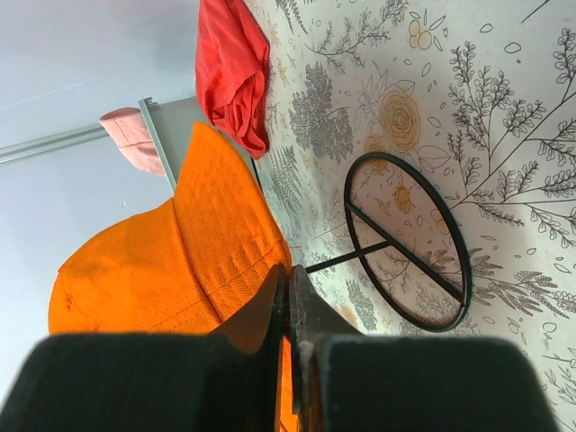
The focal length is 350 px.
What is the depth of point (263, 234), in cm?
16.2
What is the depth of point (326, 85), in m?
0.291
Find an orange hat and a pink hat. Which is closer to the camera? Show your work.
Orange hat: pixel (178, 265), depth ≈ 17.7 cm
Pink hat: pixel (124, 125), depth ≈ 52.7 cm
Compare the depths: 17.7 < 52.7
Closer: orange hat
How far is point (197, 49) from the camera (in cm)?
50.4
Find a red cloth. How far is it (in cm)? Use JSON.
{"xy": [232, 53], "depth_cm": 39.2}
